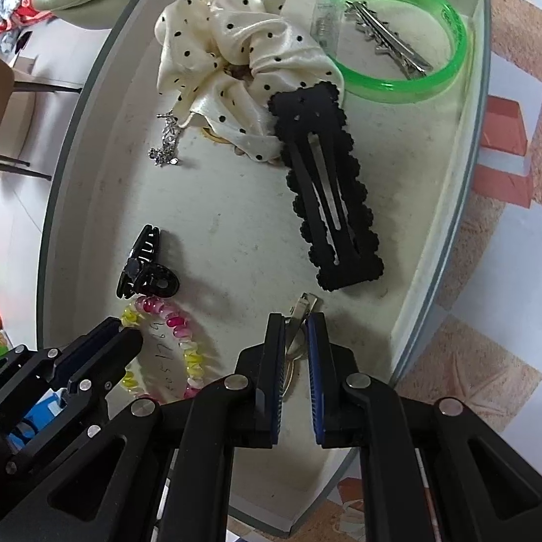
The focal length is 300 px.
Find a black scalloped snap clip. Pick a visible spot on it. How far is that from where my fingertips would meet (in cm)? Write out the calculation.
Where the fingertips would meet: at (296, 331), depth: about 12.9 cm
Black scalloped snap clip: at (331, 192), depth: about 11.4 cm
Forward = object depth - fingertip depth = 11.4 - 12.9 = -1.5 cm
Right of the fingertips: about 1.3 cm
Down from the fingertips: about -5.7 cm
Straight-line distance = sqrt(forward^2 + right^2 + down^2) = sqrt((-1.5)^2 + 1.3^2 + (-5.7)^2) = 6.0 cm
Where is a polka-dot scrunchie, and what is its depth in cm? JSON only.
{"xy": [233, 59], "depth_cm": 10.5}
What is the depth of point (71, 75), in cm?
108.3
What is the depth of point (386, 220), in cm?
12.1
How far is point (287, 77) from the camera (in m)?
0.103
